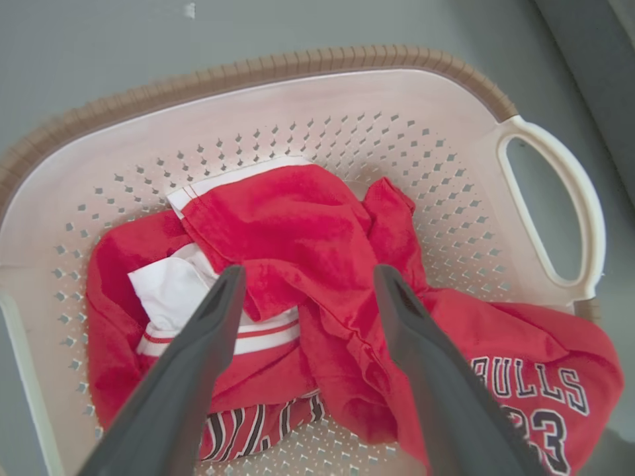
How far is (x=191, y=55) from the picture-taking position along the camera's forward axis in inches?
13.67

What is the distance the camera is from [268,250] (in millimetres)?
238

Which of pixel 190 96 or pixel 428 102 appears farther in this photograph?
pixel 428 102

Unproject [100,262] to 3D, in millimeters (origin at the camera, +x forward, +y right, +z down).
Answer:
(216, -146, 16)

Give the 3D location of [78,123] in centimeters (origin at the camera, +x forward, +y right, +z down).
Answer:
(13.8, -10.5, -5.1)

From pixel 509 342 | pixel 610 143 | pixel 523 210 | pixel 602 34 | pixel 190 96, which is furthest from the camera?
pixel 610 143

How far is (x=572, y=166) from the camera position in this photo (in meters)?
0.161

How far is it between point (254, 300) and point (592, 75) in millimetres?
428

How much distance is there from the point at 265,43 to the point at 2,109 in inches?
11.00

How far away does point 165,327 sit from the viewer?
0.229 m

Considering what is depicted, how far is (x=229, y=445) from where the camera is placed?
8.36 inches

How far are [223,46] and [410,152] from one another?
25.8 centimetres

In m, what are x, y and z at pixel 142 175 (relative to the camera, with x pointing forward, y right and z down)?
(0.199, -0.109, -0.039)

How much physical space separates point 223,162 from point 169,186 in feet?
0.141

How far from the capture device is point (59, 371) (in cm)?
16.6

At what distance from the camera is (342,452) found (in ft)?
0.680

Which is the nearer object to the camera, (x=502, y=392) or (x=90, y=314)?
(x=502, y=392)

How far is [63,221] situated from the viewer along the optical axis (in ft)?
0.591

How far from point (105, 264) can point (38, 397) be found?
0.302ft

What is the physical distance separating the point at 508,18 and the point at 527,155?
216 millimetres

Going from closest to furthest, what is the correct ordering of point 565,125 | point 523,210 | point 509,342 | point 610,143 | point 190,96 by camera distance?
point 190,96, point 509,342, point 523,210, point 610,143, point 565,125

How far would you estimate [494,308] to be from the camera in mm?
196

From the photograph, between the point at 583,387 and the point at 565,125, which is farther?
the point at 565,125
